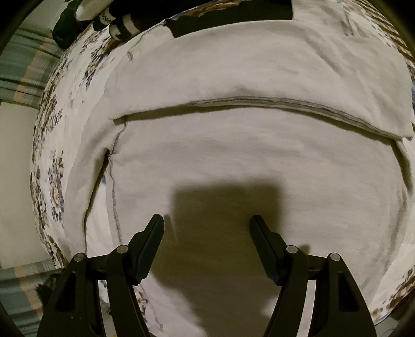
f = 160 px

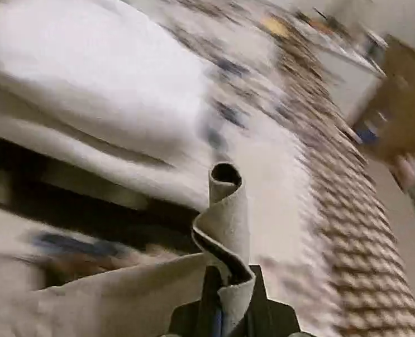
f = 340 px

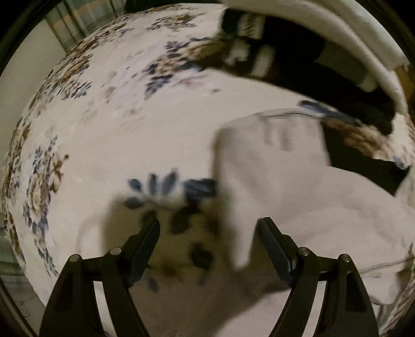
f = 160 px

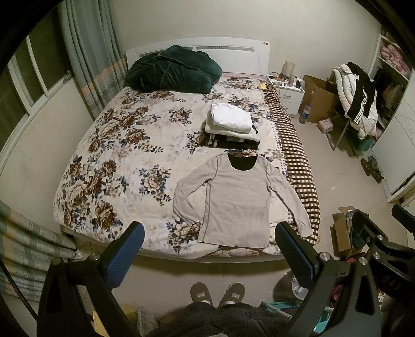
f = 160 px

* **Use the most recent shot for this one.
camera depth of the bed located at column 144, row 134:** 965 mm
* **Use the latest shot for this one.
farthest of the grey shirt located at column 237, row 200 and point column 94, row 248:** Point column 94, row 248
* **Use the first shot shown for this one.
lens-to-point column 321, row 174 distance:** 103 mm
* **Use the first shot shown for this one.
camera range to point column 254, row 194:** 123 mm
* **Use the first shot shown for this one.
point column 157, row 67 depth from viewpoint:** 143 mm
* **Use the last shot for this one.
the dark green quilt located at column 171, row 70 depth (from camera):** 1191 mm
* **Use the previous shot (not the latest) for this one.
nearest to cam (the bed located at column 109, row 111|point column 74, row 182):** Point column 74, row 182
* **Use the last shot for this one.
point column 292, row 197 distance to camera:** 695 mm
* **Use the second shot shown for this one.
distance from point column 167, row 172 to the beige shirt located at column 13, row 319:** 194 mm
